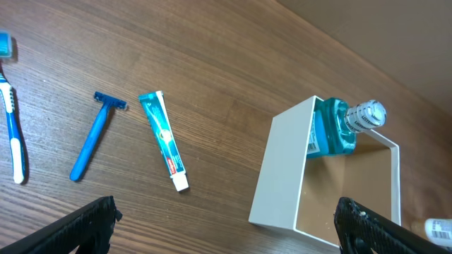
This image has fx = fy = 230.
Side offset from my fingertips to the teal laminate toothpaste tube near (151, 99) in cm? No need to be exact.
11 centimeters left.
Side offset from my fingertips to the blue-and-white toothbrush in cm? No need to be exact.
23 centimeters left.
Side offset from my fingertips to the blue razor near (110, 101) in cm? No need to be exact.
15 centimeters left.
Question for the scene: gripper goes 9.6 centimeters ahead in its facing direction — is the blue-and-white toothbrush still beyond it? Reply YES or NO.
YES.
Along the tool's pointing axis, how far past the tip is the teal laminate toothpaste tube in cm? No need to be exact.
About 24 centimeters.
How much reach is still needed along the approach axis to get level with the blue razor near (110, 101) in cm? No need to be exact.
About 21 centimeters.
